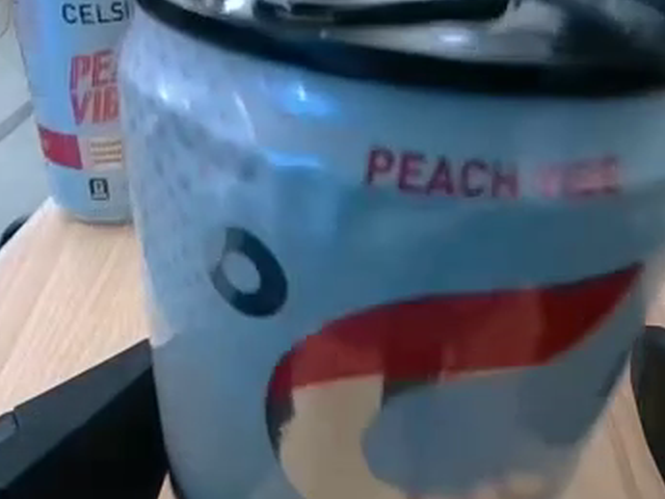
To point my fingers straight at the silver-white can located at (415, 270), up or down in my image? up
